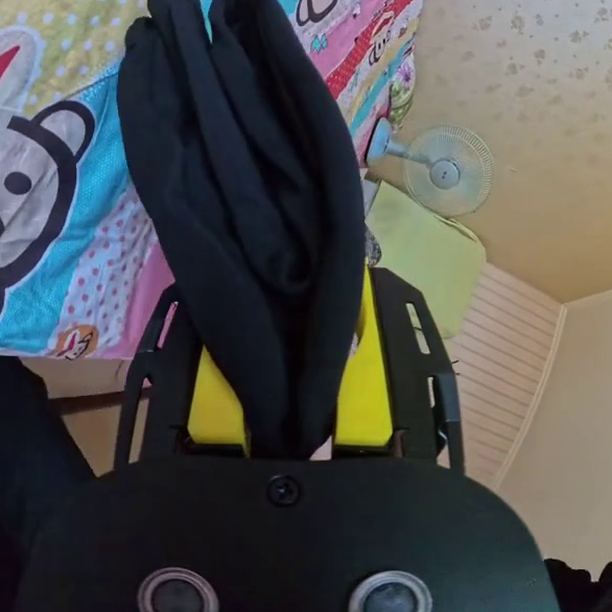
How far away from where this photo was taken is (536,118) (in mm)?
1069

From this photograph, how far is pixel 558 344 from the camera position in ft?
8.658

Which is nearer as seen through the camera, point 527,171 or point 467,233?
point 527,171

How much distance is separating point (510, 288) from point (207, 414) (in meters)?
3.460

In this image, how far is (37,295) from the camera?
21.2 centimetres

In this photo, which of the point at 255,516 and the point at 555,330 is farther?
the point at 555,330

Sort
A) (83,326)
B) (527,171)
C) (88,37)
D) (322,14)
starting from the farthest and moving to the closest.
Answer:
(527,171), (322,14), (83,326), (88,37)

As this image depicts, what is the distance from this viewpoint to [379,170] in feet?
7.320

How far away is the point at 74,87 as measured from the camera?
148 millimetres

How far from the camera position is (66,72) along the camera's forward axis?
0.433 feet

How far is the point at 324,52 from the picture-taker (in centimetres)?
47.2

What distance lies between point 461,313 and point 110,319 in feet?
8.522

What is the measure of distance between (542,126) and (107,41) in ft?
6.191

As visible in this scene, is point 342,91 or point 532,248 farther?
point 532,248

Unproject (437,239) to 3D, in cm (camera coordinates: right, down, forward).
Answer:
(115.2, -55.2, 238.9)

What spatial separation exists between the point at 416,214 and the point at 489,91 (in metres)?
1.312

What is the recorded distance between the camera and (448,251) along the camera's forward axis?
2.399 m

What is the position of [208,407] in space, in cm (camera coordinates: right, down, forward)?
(-2.5, 2.7, 7.2)

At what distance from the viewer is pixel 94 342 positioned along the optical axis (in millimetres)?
314

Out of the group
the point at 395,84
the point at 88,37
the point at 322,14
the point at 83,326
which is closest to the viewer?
the point at 88,37

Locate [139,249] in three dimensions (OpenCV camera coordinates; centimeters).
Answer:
(-21.7, -6.9, 34.1)

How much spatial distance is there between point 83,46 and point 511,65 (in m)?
1.646

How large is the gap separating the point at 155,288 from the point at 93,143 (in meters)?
0.242
